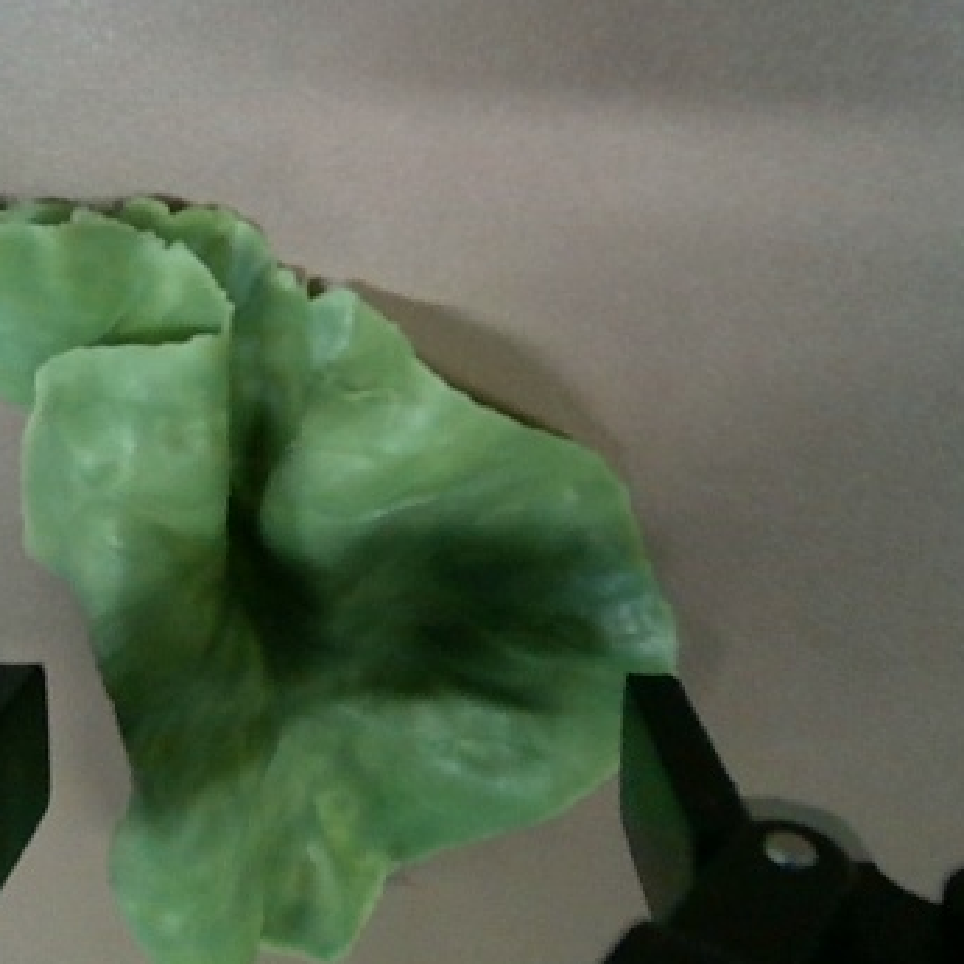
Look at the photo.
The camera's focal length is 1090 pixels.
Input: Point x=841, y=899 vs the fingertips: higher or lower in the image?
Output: lower
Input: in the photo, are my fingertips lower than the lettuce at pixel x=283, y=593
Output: yes
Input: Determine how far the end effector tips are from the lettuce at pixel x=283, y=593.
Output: 3.0 centimeters
